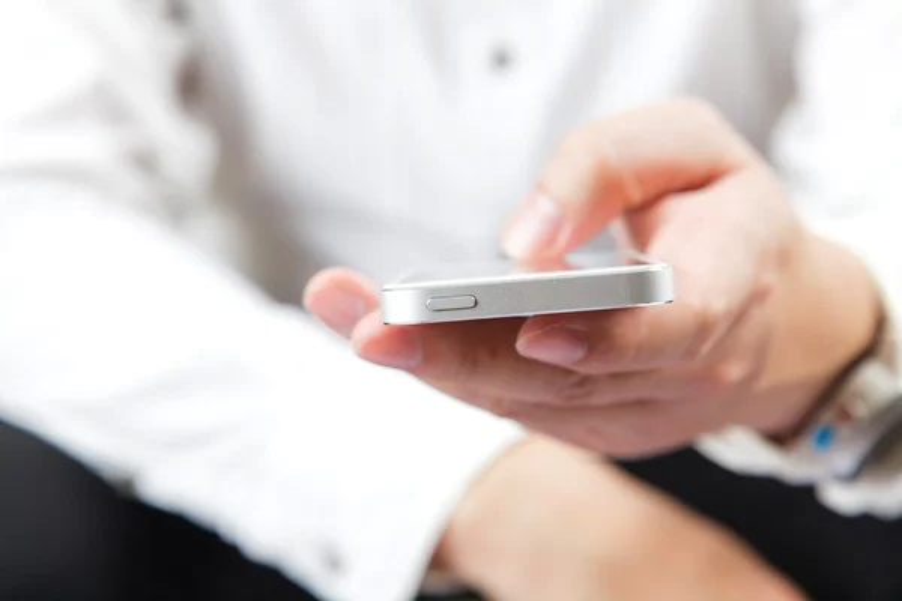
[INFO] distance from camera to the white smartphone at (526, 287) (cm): 28.1
